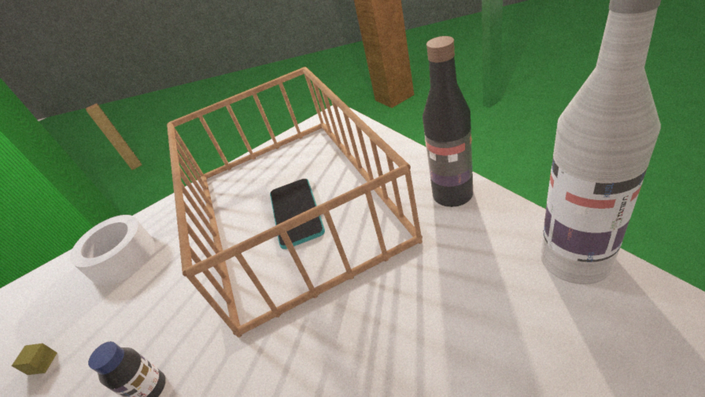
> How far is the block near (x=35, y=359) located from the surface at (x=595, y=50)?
Around 2.869 m.
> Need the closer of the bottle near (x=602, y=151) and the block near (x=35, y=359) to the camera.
The bottle.
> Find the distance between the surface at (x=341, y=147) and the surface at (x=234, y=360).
Around 0.408 m.
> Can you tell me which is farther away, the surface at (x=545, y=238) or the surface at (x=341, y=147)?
The surface at (x=341, y=147).
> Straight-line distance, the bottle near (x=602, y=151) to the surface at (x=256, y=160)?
Around 0.617 m.
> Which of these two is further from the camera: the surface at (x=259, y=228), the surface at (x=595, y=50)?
The surface at (x=595, y=50).
